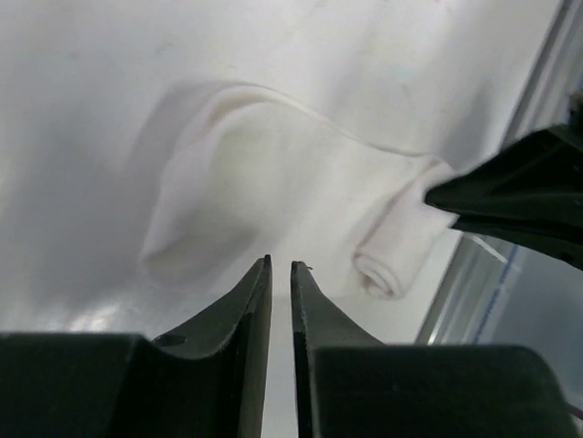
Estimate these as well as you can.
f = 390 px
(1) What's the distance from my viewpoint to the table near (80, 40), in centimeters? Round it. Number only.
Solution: 13
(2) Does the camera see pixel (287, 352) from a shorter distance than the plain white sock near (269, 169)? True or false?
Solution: false
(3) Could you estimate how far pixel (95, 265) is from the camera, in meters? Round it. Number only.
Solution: 0.15
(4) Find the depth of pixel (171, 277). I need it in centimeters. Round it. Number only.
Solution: 17
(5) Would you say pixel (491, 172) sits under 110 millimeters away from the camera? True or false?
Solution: false
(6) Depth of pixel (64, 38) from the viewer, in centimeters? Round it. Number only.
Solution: 13
